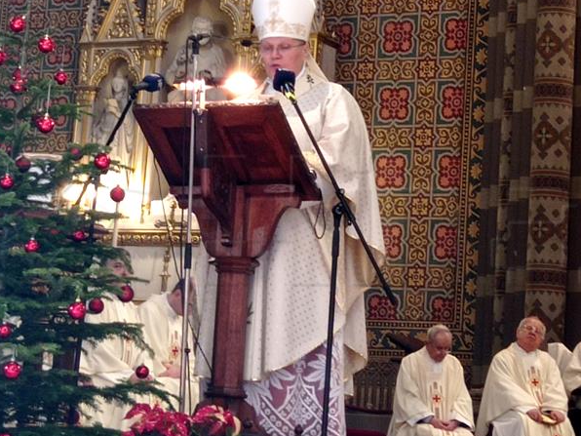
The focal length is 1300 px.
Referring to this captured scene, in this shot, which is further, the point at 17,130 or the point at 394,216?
the point at 394,216

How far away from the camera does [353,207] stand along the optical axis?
555 cm

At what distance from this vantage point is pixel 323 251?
5.47 metres

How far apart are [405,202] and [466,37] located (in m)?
1.37

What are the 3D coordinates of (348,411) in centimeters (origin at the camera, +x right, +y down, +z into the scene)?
(42, 140, 939)

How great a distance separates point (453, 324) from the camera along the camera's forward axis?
9628mm

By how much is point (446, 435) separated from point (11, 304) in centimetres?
405

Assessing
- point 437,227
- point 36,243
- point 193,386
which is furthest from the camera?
point 437,227

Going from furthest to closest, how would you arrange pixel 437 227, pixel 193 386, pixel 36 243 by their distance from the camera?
pixel 437 227 > pixel 193 386 > pixel 36 243

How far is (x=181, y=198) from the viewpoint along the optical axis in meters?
5.16

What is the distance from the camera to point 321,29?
9.82 m

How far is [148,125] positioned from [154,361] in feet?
10.2

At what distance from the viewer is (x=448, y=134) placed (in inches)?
390

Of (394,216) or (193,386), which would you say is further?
(394,216)

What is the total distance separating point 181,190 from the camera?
5.15 metres

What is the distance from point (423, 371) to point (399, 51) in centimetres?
277

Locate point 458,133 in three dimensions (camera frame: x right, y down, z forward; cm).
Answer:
(128, -64, 988)

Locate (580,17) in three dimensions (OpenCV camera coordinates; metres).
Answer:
(2.07, -1.44, 9.29)

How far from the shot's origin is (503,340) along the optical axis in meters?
9.11

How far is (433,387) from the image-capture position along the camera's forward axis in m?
8.63

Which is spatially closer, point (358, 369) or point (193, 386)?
point (358, 369)

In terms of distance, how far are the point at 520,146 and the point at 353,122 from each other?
12.8ft

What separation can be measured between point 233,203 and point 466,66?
510cm
